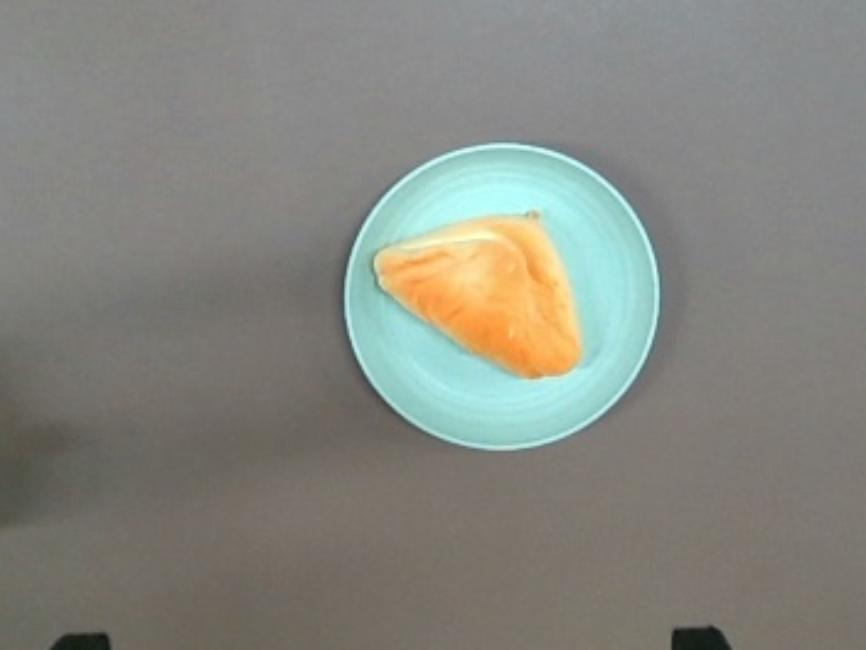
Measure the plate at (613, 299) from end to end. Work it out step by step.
Actual span ≈ 20.1 cm
Edge pixels: (345, 296), (658, 296)
Apparent span = 658 - 345 = 313 px
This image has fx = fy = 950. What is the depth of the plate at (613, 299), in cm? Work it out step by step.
Depth = focal length × actual span / apparent span = 950 × 20.1 / 313 = 61.0 cm
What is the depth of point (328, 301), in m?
0.63
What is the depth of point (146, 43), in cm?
59.5
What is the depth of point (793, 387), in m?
0.64
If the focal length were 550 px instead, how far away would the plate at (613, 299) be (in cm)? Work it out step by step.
Depth = focal length × actual span / apparent span = 550 × 20.1 / 313 = 35.3 cm
